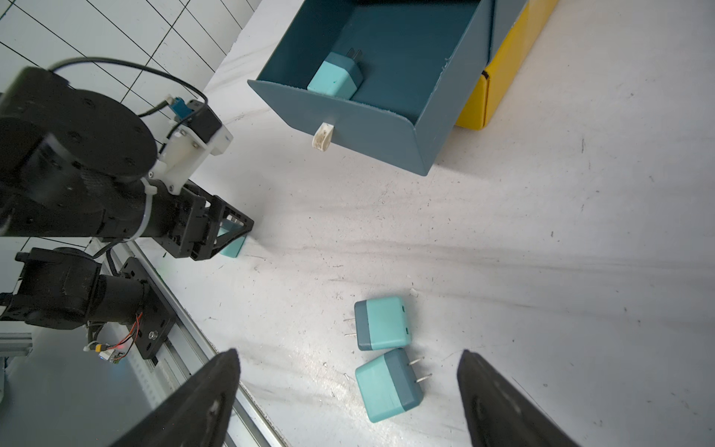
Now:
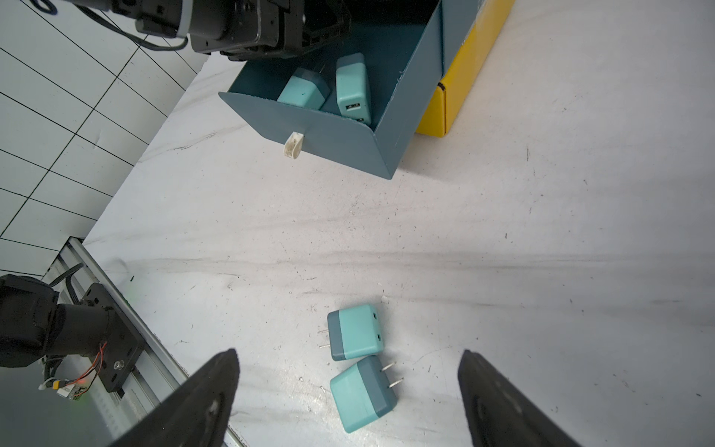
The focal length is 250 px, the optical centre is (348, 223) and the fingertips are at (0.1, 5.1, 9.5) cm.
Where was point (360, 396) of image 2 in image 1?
[387, 387]
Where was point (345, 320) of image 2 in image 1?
[372, 311]
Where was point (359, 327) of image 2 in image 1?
[387, 319]
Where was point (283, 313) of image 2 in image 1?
[309, 299]
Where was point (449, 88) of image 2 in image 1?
[493, 76]
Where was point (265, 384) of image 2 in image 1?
[289, 366]
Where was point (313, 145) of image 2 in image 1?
[344, 137]
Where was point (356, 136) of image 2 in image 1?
[393, 129]
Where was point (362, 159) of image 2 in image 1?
[397, 154]
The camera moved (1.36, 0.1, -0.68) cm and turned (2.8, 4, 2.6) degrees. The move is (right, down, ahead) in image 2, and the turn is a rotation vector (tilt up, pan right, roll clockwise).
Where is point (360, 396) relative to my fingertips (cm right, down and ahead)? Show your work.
In image 1: (387, 387)
Lens distortion: small
Without the rotation = (387, 387) rotated by (-2.8, -4, -2.6) degrees = (378, 402)
Parallax in x = 378 − 360 = 18 px
Pixels from centre = 378 − 348 = 30 px
Depth = (focal length × move right − pixels from centre × move ahead) ÷ parallax = (250 × 1.36 − 30 × (-0.68)) ÷ 18 = (340 − (-20.4)) ÷ 18 = 360.4 ÷ 18 = 20.0 cm
Right of the camera ≈ 1.0 cm
Down from the camera ≈ 12.9 cm
Offset = (right, down, depth) − fingertips = (1.0, 12.9, 20.0) − (0.1, 5.1, 9.5) = (0.9, 7.8, 10.5) cm
If I closed now, would that point be between the fingertips? no
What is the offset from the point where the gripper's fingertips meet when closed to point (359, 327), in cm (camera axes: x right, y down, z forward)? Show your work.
In image 1: (387, 319)
Lens distortion: small
Without the rotation = (387, 319) rotated by (-2.8, -4, -2.6) degrees = (375, 331)
Parallax in x = 375 − 359 = 16 px
Pixels from centre = 375 − 348 = 27 px
Depth = (focal length × move right − pixels from centre × move ahead) ÷ parallax = (250 × 1.36 − 27 × (-0.68)) ÷ 16 = (340 − (-18.36)) ÷ 16 = 358.36 ÷ 16 = 22.4 cm
Right of the camera ≈ 1.0 cm
Down from the camera ≈ 8.7 cm
Offset = (right, down, depth) − fingertips = (1.0, 8.7, 22.4) − (0.1, 5.1, 9.5) = (0.9, 3.6, 12.9) cm
If I closed now, would that point be between the fingertips? no
